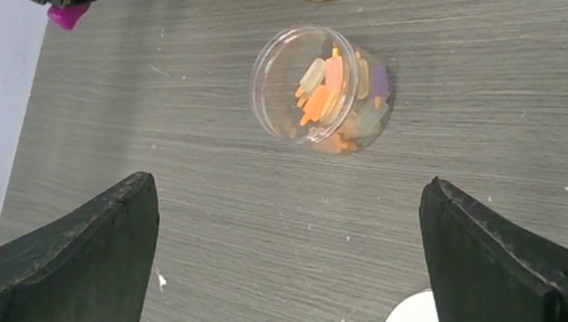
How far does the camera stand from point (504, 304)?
0.299 feet

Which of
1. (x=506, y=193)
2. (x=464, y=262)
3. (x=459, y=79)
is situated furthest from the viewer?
(x=459, y=79)

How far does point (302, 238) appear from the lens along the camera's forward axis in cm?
43.4

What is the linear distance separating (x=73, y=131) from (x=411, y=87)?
0.418 m

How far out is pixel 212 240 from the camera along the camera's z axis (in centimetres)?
49.3

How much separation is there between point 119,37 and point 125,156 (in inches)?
5.52

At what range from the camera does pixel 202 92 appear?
1.740ft

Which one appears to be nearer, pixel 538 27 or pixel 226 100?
pixel 538 27

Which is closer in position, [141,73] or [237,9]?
[237,9]

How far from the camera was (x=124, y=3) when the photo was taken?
63.7 cm

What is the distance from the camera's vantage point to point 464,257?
0.112m

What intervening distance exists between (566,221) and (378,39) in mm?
182

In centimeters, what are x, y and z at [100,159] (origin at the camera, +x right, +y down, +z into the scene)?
(-19.3, -0.3, 61.4)

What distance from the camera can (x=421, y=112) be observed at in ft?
1.275

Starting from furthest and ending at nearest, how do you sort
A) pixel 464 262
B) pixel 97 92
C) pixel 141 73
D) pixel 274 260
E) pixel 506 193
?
pixel 97 92
pixel 141 73
pixel 274 260
pixel 506 193
pixel 464 262

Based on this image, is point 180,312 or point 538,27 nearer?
point 538,27

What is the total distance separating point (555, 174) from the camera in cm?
32.8

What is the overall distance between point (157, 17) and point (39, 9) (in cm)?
32.1

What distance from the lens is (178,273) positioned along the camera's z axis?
0.511 m

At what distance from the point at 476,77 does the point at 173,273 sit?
0.306 metres

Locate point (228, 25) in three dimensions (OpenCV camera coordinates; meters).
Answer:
(-0.051, -0.125, 0.525)

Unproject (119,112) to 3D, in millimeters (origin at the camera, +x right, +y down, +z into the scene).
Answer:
(-173, -52, 608)

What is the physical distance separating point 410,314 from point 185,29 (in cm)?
35.0
